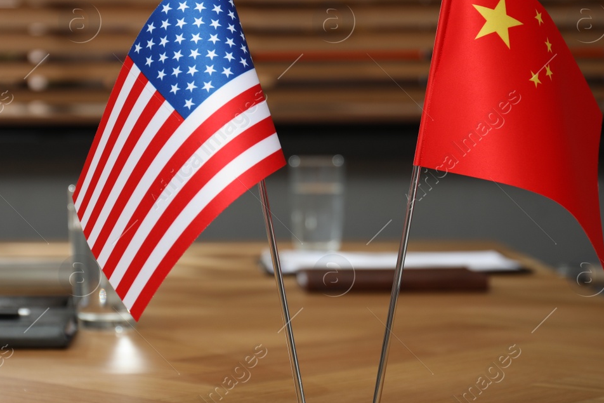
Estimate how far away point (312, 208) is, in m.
1.67
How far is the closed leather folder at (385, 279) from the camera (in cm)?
131.3
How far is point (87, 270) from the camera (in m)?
1.08
